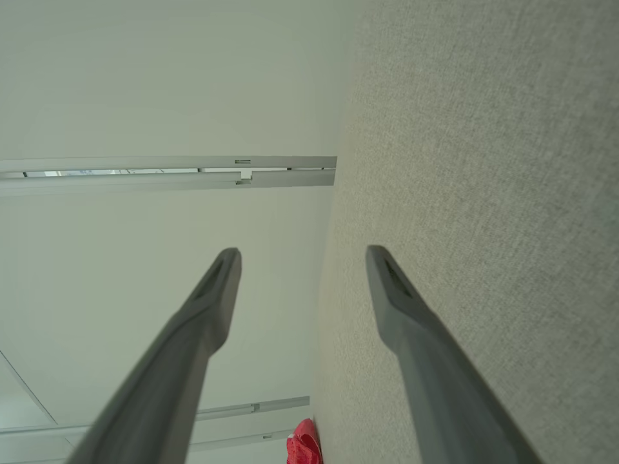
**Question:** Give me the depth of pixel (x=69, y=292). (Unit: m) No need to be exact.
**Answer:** 0.80 metres

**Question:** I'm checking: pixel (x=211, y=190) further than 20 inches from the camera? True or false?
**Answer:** true

